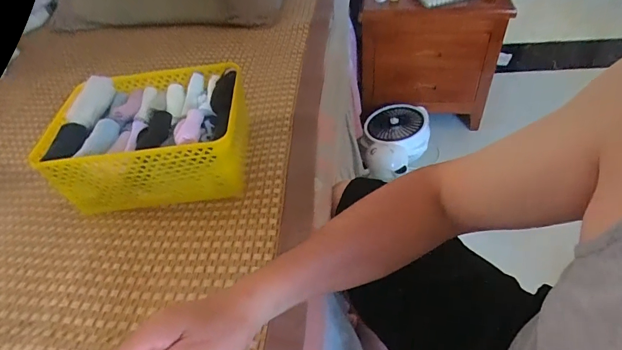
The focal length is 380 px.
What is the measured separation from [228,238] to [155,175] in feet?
0.442

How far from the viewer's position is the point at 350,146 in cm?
101.2

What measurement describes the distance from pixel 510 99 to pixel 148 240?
127.9 centimetres

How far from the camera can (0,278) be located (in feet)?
1.643

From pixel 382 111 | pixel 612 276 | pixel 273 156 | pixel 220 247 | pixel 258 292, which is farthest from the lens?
pixel 382 111

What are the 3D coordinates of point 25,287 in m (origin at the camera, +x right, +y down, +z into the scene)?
(-0.370, 0.145, 0.490)

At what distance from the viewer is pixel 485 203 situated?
365 millimetres

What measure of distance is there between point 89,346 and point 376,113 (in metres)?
1.031

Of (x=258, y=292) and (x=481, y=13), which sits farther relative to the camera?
(x=481, y=13)

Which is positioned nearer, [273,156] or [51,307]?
[51,307]

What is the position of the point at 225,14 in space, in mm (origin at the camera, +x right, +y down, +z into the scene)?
(-201, -376, 887)

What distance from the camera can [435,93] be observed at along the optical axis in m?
1.249

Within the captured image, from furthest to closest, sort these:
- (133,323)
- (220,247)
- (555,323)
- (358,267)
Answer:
1. (220,247)
2. (133,323)
3. (358,267)
4. (555,323)

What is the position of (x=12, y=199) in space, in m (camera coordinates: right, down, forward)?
(-0.480, 0.039, 0.609)

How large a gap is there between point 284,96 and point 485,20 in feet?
2.401

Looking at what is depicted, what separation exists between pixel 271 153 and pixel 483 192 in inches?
13.61

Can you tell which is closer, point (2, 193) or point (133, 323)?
point (133, 323)

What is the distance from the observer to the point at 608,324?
232mm

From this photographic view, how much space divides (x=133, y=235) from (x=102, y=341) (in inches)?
5.75

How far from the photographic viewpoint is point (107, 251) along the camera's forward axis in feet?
1.695

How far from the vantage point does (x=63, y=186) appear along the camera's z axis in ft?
1.736

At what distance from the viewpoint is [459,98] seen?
1.264 metres

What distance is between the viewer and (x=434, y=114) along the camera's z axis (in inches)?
52.06
